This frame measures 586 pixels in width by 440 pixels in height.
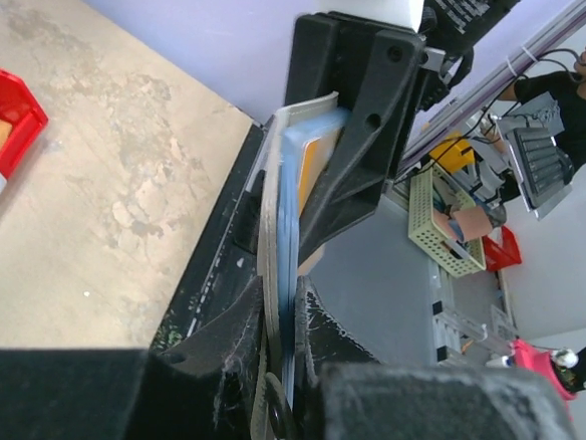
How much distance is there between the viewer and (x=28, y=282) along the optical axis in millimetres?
458

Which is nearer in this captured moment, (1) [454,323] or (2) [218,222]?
(2) [218,222]

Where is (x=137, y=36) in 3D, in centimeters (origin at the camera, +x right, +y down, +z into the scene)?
(-33.2, -39.2, 83.8)

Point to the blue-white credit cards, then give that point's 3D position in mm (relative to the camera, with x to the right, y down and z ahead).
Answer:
(290, 245), at (-1, 8, 122)

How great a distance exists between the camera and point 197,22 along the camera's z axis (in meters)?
0.797

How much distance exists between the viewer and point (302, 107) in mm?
173

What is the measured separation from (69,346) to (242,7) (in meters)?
0.659

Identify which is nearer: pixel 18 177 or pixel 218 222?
pixel 18 177

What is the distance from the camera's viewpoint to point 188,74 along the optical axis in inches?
33.04

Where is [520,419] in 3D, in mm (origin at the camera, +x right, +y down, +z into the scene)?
(18, 16, 30)

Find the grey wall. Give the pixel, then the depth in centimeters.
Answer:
[196,34], 81.5 centimeters

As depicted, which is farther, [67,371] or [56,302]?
[56,302]

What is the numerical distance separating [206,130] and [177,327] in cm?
40.7

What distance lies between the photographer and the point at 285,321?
9.6cm

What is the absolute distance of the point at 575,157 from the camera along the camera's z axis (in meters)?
1.583

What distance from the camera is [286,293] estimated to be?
0.118 m

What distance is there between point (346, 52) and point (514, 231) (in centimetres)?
370.4

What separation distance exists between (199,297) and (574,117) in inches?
64.70

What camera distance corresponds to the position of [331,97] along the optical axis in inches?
7.93
